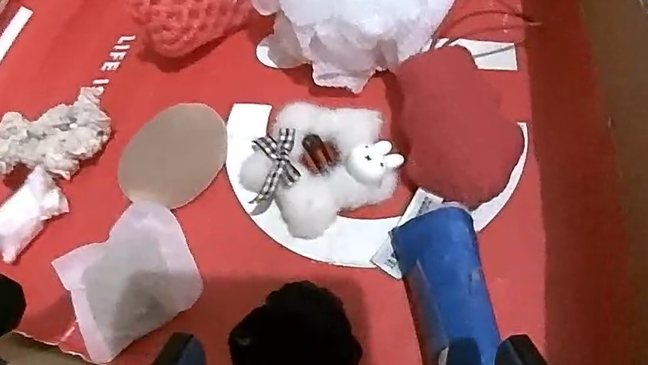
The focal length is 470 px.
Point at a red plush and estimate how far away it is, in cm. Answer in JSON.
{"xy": [466, 146], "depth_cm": 16.4}
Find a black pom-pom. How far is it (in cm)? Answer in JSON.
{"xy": [294, 344], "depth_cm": 13.8}
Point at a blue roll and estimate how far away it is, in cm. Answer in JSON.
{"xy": [436, 249], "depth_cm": 15.7}
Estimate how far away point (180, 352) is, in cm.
9.7
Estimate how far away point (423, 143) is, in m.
0.174
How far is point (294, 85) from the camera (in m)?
0.222
